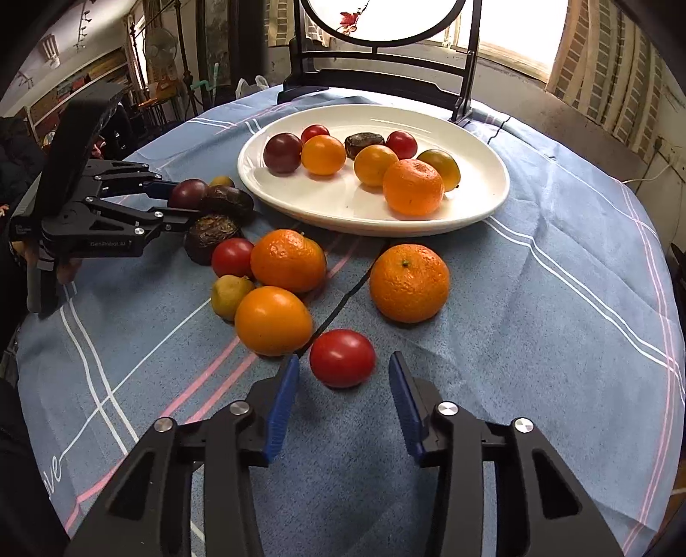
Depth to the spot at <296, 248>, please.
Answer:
approximately 5.3 inches
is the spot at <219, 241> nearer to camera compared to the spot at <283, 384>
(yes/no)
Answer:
no
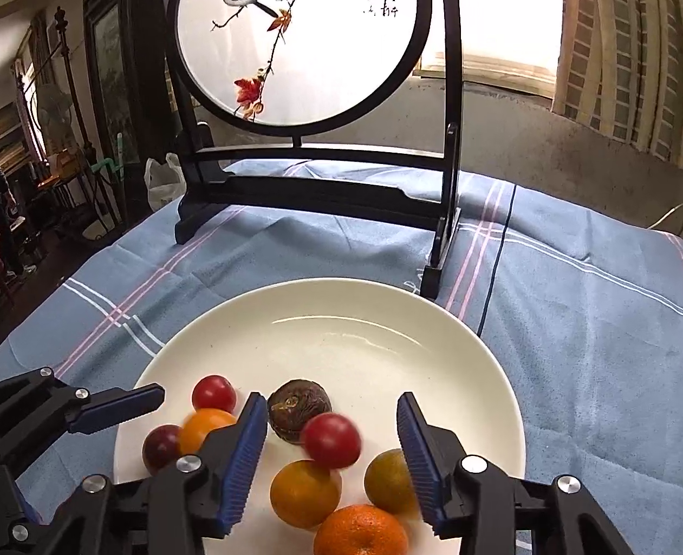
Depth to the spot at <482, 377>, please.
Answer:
approximately 7.6 inches
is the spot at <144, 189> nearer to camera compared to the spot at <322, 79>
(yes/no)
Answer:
no
